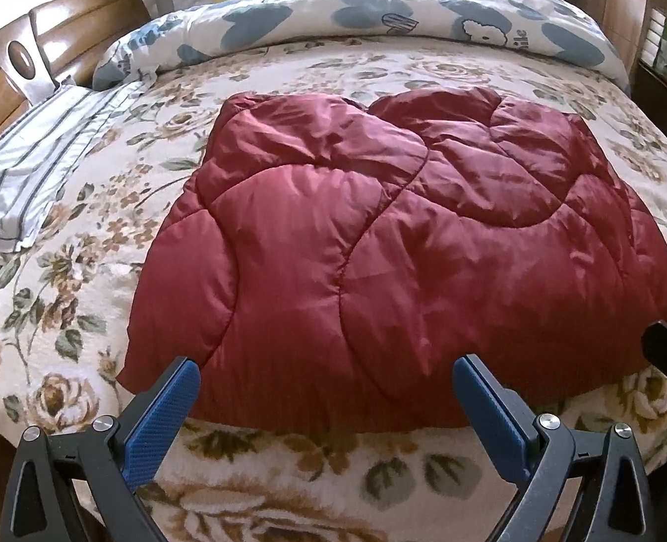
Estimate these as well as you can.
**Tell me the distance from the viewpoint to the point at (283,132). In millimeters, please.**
About 267 millimeters.

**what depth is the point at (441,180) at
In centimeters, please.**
About 21 centimeters.

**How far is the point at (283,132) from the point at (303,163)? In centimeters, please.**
About 6 centimeters.

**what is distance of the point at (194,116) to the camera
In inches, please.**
About 22 inches.

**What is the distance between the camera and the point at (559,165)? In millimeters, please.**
About 210 millimeters.

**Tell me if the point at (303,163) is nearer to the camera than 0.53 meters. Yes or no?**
Yes.

